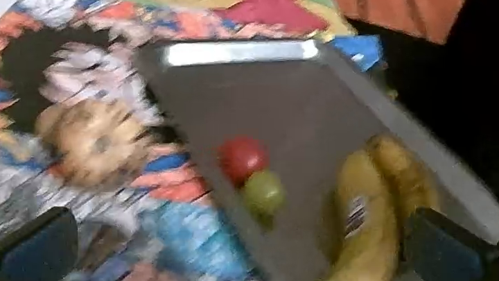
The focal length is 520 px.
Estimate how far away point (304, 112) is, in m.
0.415
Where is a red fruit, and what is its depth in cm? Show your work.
Location: (242, 156)
Endpoints: (222, 171), (261, 144)
Span in the image = √((261 - 222)² + (171 - 144)²) = 47 px
Real span ≈ 2.9 cm
Distance from the camera = focal length · real span / span in the image = 520 · 2.9 / 47 = 32.1 cm
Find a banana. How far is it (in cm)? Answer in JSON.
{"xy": [365, 268], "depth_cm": 23.9}
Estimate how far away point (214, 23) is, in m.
0.506
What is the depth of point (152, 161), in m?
0.317
